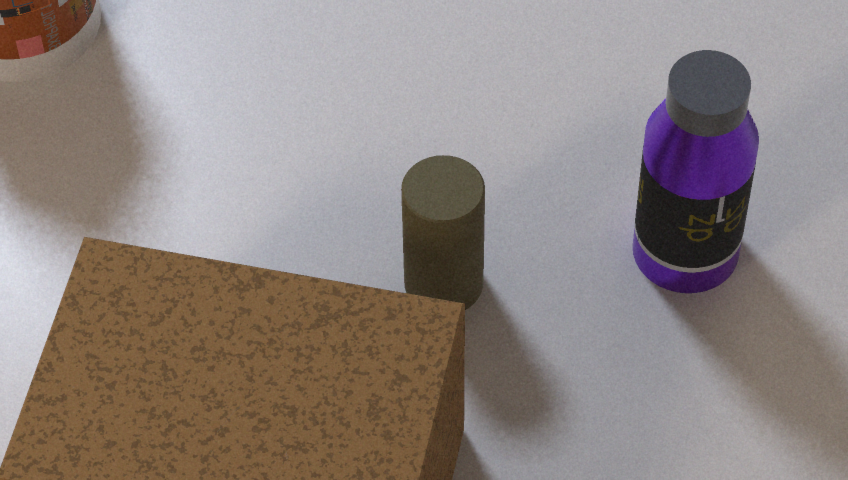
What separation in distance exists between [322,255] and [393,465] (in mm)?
174

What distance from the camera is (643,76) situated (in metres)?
0.99

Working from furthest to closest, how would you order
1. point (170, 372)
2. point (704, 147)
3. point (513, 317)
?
point (513, 317) > point (704, 147) > point (170, 372)

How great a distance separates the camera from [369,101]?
0.98 m

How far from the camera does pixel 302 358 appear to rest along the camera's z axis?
80.5 cm

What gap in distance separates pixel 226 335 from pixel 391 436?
70 mm

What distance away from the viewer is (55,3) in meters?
0.96

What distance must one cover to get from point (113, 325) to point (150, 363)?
0.02m

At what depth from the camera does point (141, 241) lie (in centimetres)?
94.2

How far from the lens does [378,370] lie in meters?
0.80

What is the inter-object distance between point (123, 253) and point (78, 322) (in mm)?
32

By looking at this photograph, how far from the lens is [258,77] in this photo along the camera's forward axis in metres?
0.99

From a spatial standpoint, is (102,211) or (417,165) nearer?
(417,165)

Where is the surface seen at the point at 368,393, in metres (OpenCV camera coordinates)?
(-0.019, 0.052, 0.797)

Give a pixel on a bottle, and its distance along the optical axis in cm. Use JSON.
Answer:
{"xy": [696, 175], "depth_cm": 86.2}

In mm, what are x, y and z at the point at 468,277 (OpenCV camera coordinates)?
(17, 14, 903)

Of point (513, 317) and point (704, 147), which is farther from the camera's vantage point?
point (513, 317)

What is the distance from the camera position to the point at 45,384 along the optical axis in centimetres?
80.0
